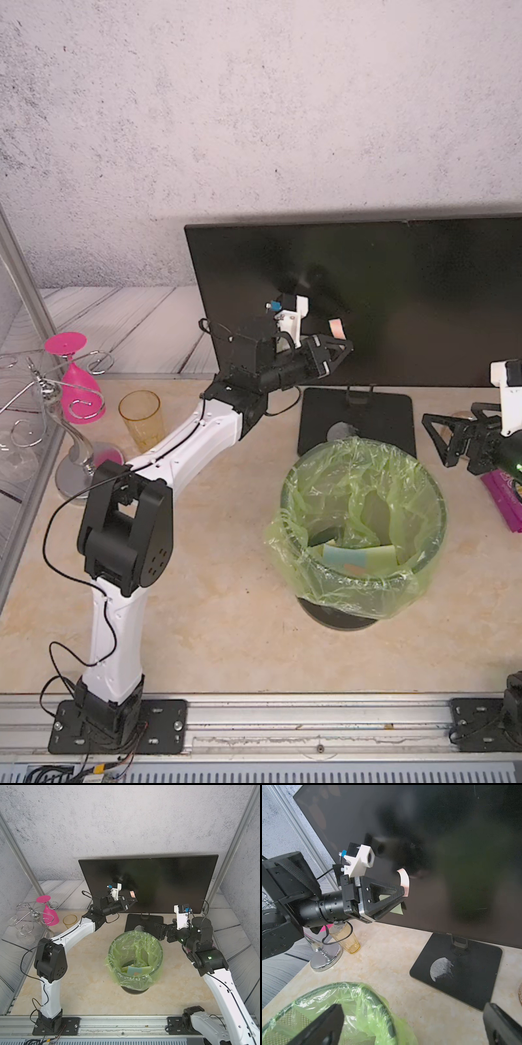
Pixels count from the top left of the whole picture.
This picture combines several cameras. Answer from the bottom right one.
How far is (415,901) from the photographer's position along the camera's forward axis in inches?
13.20

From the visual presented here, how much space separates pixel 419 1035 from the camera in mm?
362

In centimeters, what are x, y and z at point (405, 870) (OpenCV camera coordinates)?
(3.0, -8.2, 29.5)

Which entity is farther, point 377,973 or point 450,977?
point 377,973

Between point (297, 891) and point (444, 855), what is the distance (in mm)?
254

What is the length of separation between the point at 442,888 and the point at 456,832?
95mm

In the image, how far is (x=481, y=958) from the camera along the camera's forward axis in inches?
16.14

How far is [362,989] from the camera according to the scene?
0.719 ft

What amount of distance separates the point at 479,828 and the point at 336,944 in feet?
2.284

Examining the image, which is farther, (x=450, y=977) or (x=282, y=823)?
(x=282, y=823)

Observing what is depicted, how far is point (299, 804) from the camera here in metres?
0.354

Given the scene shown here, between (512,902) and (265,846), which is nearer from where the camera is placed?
(512,902)

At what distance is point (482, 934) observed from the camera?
0.917 ft

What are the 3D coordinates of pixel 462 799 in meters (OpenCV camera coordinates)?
(0.085, -0.130, 0.168)

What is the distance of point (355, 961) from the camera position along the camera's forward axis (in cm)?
63.7

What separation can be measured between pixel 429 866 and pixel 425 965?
0.329 metres

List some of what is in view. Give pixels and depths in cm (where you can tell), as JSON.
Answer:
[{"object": "pink sticky note", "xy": [404, 881], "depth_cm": 30.7}, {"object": "pale green note", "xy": [398, 910]}]

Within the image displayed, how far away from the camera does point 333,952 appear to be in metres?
0.694
